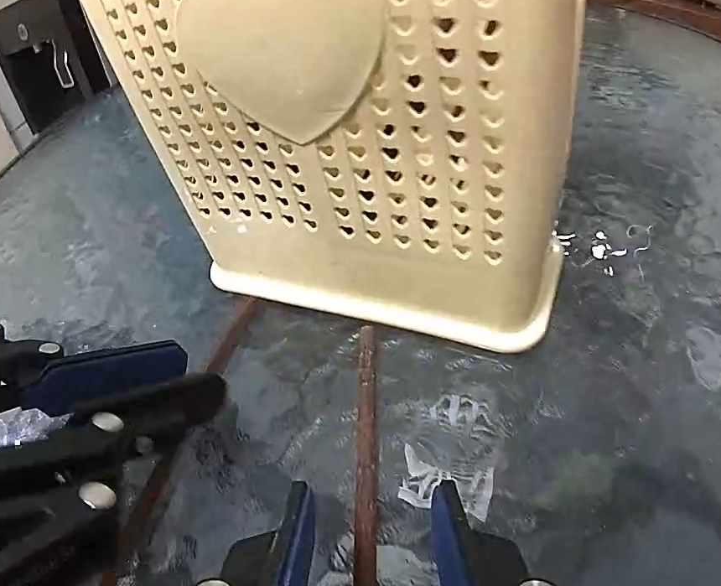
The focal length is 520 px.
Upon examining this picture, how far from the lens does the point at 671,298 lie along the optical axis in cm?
16.9

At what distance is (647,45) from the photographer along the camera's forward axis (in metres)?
0.365

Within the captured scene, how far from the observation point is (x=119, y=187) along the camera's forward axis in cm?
30.1

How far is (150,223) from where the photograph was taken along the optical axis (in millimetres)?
259

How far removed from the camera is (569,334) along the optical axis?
16.5 cm

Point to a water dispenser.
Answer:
(28,32)

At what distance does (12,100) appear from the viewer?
0.875 meters

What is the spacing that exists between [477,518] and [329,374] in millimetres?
68

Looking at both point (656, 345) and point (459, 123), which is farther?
point (656, 345)

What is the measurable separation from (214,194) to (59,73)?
2.930ft

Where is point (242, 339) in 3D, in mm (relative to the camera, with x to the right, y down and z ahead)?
(-43, 17, 187)

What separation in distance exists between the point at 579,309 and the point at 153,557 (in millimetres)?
164

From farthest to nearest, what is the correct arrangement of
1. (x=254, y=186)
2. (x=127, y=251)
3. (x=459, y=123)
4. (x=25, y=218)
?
1. (x=25, y=218)
2. (x=127, y=251)
3. (x=254, y=186)
4. (x=459, y=123)

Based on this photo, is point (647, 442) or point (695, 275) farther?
point (695, 275)

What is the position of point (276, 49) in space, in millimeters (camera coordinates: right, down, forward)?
(-20, -59, 114)

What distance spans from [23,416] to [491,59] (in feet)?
0.698

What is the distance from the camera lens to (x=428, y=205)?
0.452 feet

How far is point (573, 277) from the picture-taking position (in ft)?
0.603
